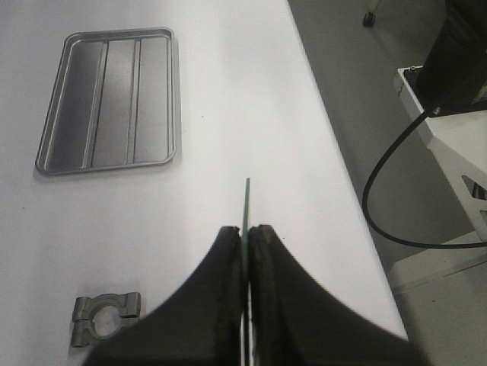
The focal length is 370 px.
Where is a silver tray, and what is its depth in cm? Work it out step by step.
Pixel: (110, 120)
Edge pixels: (49, 104), (176, 97)
Size in pixels = √((176 − 49)² + (104 − 97)²) = 127 px
True size ≈ 14.7 cm
Distance from the camera = focal length × true size ÷ size in pixels = 370 × 14.7 ÷ 127 = 42.8 cm
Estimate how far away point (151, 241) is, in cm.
35.5
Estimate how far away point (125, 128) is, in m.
0.432
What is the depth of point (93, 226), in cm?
36.4
